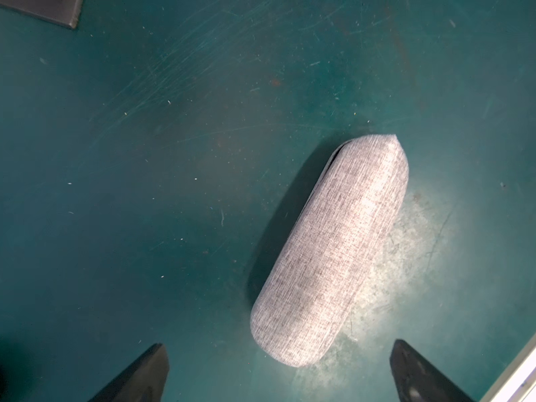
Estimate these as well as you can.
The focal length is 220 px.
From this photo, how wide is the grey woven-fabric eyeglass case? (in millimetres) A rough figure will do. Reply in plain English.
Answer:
roughly 59 mm
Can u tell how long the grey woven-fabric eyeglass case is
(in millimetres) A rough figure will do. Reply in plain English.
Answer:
162 mm or so.
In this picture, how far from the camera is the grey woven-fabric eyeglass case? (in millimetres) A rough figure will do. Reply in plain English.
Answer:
It's about 147 mm away.
